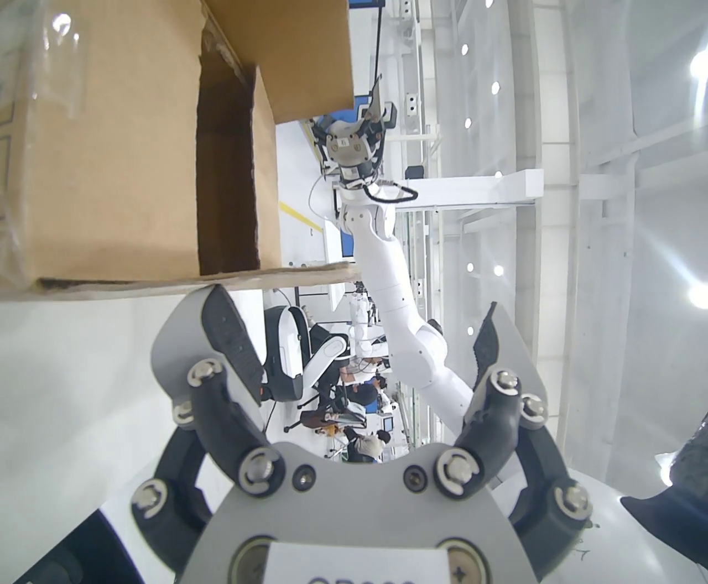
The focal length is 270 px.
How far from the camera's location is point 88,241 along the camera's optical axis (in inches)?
4.33

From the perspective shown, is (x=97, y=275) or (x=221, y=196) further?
(x=221, y=196)

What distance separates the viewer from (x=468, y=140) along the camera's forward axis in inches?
246.51

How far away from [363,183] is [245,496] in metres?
0.446

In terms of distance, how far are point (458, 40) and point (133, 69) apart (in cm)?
818.8

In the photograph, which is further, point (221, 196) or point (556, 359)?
point (556, 359)

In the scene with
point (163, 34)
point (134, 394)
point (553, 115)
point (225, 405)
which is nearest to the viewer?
point (225, 405)

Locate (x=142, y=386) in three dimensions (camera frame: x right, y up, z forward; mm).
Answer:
(-273, -119, 316)

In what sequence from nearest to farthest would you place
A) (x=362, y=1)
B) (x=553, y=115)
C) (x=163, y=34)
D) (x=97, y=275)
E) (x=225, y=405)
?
(x=225, y=405)
(x=97, y=275)
(x=163, y=34)
(x=362, y=1)
(x=553, y=115)

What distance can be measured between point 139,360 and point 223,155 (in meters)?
0.294

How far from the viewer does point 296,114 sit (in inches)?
14.53

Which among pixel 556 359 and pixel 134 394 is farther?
pixel 556 359

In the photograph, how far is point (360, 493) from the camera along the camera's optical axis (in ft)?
0.179

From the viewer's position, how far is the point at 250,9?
218 mm

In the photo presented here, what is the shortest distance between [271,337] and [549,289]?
246.88 inches

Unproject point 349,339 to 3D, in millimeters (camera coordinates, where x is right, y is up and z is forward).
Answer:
(-84, -373, 2060)

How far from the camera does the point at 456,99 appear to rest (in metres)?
5.995

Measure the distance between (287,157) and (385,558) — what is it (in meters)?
3.732

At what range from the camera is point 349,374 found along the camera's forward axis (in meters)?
2.564

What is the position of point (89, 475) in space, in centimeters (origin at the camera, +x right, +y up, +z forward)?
(-26.9, -18.2, 23.6)

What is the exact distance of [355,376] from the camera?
100.85 inches

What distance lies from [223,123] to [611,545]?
0.690m

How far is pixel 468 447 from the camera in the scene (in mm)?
60
